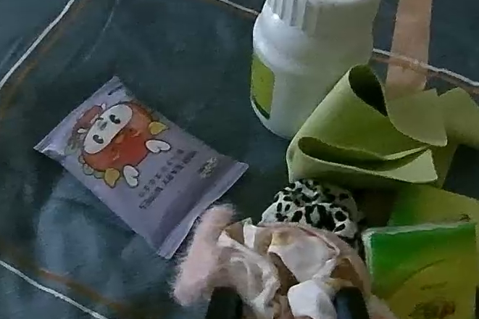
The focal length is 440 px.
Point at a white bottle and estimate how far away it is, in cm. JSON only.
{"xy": [313, 27], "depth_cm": 17.4}
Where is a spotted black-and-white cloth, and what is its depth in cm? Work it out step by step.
Location: (325, 206)
Edges: (274, 198), (359, 219)
Apparent size = √((359 - 274)² + (219 - 198)²) = 88 px
Real size ≈ 3.9 cm
Distance = focal length × real size / apparent size = 440 × 3.9 / 88 = 19.5 cm
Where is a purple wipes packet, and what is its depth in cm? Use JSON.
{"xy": [148, 170], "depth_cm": 20.8}
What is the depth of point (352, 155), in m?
0.191
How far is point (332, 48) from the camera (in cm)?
18.3
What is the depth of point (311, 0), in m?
0.163
